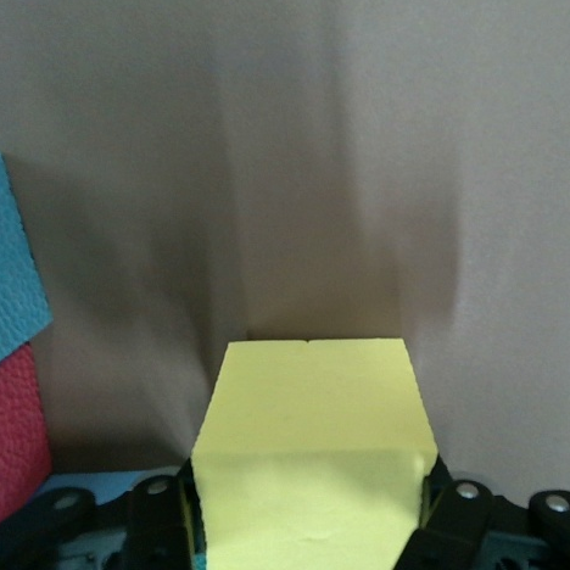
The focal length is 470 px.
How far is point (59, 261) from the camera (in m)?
0.159
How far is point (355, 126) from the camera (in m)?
0.145
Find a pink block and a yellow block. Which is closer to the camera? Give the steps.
Pink block: at (3, 457), depth ≈ 16.0 cm
Yellow block: at (314, 453), depth ≈ 11.0 cm
Depths: 11.0 < 16.0
Answer: yellow block
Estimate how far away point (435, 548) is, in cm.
8.6
